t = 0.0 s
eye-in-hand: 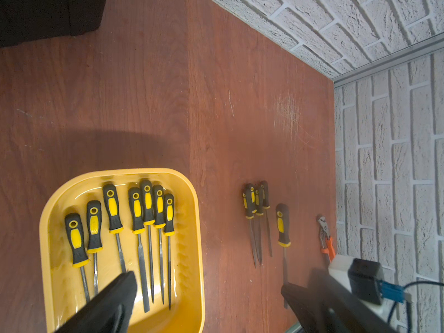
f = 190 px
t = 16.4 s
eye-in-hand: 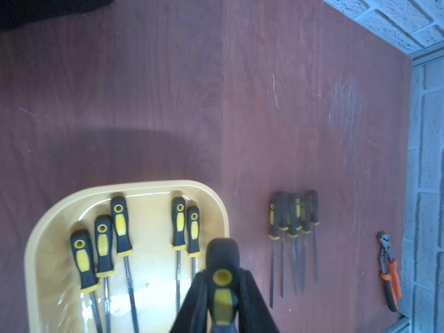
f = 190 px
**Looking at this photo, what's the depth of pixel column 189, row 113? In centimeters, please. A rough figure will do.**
25 centimetres

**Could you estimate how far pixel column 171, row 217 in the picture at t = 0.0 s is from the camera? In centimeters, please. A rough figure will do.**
29 centimetres

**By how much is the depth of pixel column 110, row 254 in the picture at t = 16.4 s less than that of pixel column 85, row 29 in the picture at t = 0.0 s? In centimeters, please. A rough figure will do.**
5 centimetres

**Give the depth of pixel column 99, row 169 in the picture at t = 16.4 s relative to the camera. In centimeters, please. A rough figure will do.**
21 centimetres

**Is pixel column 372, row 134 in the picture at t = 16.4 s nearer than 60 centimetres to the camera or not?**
yes

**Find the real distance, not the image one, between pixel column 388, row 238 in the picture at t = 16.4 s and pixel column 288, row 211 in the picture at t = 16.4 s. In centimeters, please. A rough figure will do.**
38 centimetres

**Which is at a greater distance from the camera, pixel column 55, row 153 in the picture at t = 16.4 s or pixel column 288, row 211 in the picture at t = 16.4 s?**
pixel column 288, row 211 in the picture at t = 16.4 s

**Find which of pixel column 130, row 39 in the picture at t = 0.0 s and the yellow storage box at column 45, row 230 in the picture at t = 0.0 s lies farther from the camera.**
pixel column 130, row 39 in the picture at t = 0.0 s

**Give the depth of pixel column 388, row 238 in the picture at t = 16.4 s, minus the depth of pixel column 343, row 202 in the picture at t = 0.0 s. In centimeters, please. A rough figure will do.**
-23 centimetres

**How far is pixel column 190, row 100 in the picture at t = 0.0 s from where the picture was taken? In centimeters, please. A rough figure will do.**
34 centimetres

